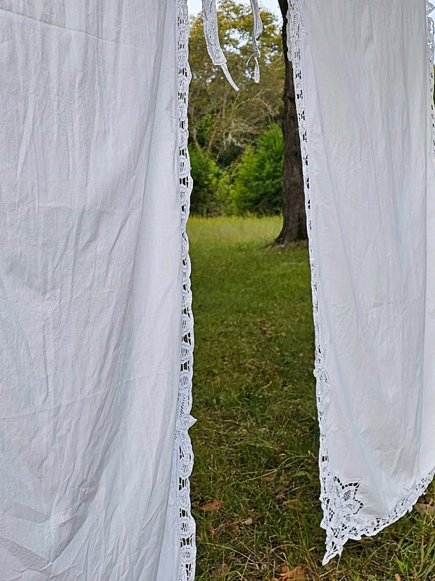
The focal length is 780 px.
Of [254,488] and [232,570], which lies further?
[254,488]

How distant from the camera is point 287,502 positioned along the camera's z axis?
2926mm

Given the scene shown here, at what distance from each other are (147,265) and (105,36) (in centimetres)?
50

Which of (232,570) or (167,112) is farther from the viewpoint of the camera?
(232,570)

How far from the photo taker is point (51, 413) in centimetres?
149

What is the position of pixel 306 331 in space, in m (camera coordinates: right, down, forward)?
(0.56, 0.26, 5.25)

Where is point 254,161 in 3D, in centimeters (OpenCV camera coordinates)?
(80, -297, 1799)

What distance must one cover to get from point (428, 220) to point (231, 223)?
10.8 meters

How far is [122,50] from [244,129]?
18.9 m

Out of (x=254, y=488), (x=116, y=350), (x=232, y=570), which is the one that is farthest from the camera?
(x=254, y=488)

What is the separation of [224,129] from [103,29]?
18.5 m

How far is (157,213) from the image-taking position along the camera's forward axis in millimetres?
1745

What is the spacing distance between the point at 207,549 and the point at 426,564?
667 mm

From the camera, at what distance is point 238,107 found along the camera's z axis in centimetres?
1956

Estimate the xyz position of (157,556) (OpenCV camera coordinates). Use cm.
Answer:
(-14, 59, 177)

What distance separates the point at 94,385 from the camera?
5.18ft

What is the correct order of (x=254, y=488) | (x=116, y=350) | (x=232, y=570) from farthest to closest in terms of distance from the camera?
(x=254, y=488), (x=232, y=570), (x=116, y=350)

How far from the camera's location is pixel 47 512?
1492 millimetres

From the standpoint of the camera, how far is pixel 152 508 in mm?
1740

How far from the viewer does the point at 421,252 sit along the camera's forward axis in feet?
8.90

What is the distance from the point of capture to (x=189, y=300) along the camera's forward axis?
1791 millimetres

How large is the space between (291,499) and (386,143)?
1.32 meters
